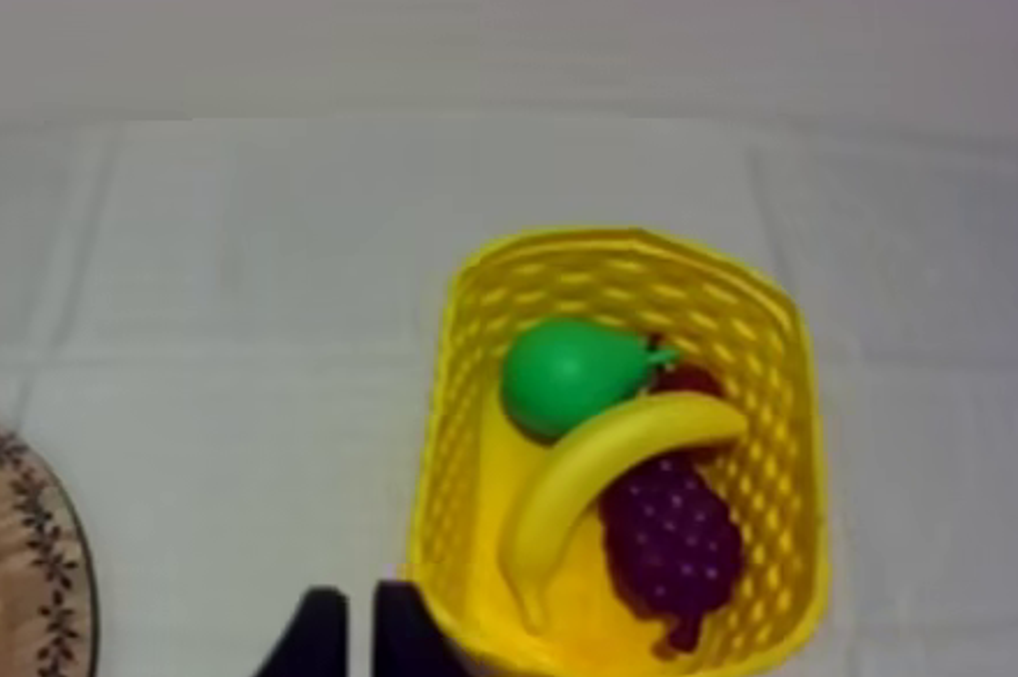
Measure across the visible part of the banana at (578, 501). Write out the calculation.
Actual size ≈ 12.8 cm
Opposite edges: (503, 569), (699, 395)
Size in pixels = √((699 − 503)² + (569 − 395)²) = 262 px
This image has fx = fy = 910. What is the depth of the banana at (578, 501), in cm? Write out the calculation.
Depth = focal length × actual size / size in pixels = 910 × 12.8 / 262 = 44.5 cm
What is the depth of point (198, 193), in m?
0.581
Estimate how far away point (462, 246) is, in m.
0.555
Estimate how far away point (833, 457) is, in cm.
48.1
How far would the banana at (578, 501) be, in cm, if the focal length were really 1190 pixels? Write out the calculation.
Depth = focal length × actual size / size in pixels = 1190 × 12.8 / 262 = 58.1 cm
